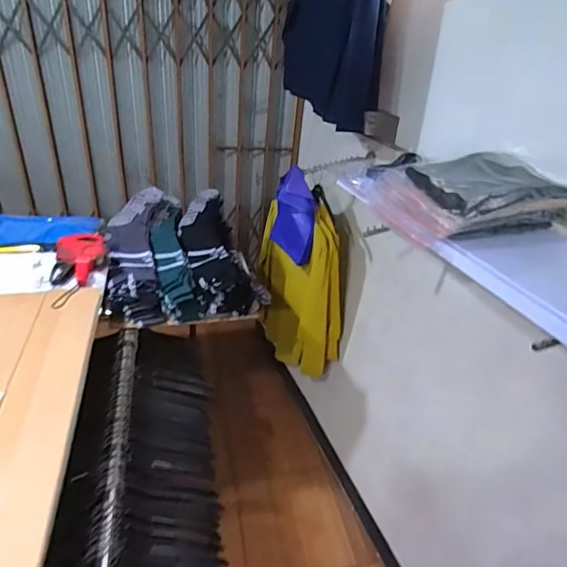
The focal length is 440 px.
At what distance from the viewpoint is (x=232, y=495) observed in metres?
1.671

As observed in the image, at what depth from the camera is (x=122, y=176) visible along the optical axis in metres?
2.267

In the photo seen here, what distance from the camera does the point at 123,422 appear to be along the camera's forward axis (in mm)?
954

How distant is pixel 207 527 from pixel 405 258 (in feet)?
3.257

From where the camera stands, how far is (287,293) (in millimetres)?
1835

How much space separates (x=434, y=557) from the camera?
1370mm

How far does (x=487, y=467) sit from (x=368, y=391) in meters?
0.495

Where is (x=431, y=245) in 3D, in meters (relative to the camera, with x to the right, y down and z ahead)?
(0.334, -0.085, 0.997)

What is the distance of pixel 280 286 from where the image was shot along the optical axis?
76.48 inches

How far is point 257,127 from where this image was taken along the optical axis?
90.13 inches

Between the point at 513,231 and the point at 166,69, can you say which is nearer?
the point at 513,231

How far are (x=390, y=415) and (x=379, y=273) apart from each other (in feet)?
1.680

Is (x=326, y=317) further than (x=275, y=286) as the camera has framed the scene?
No

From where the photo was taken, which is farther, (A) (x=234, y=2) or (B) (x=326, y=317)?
(A) (x=234, y=2)

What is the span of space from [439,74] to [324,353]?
105.9 centimetres

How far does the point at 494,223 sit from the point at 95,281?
0.995 metres

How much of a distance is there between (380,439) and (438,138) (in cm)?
107.0

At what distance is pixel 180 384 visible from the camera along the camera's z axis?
1211 mm

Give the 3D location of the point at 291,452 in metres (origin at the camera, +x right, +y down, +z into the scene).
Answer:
(0.032, 0.687, 1.799)

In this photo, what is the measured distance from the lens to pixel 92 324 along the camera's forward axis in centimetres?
102.2

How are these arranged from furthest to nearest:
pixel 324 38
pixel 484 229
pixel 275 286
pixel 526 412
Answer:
pixel 275 286 > pixel 324 38 > pixel 526 412 > pixel 484 229

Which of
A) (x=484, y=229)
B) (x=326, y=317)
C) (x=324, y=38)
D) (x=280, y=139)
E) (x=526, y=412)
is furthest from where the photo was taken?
(x=280, y=139)

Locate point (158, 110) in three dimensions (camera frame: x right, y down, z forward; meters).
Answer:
(-0.608, -0.840, 2.151)
